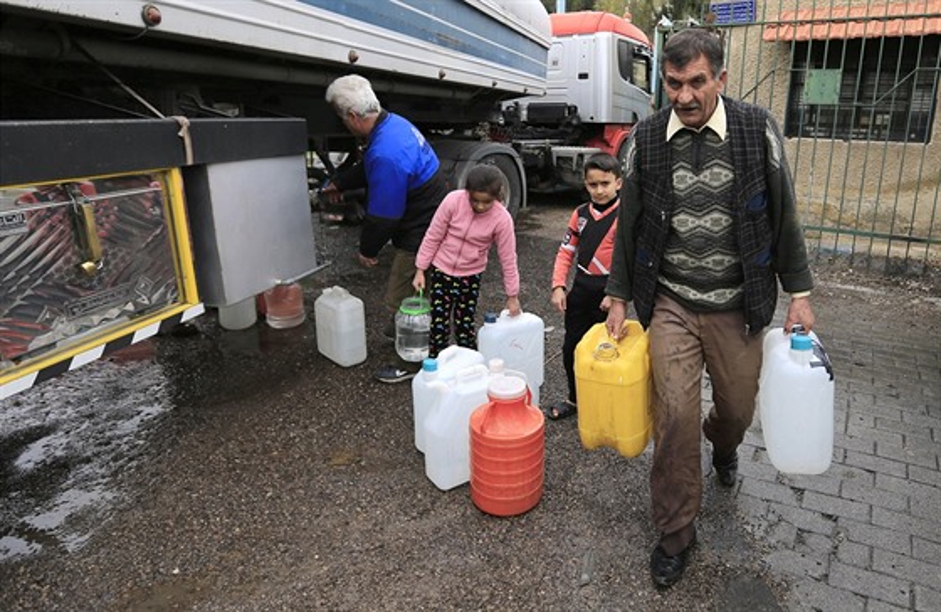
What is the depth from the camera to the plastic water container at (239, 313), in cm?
466.8
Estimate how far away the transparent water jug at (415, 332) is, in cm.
399.6
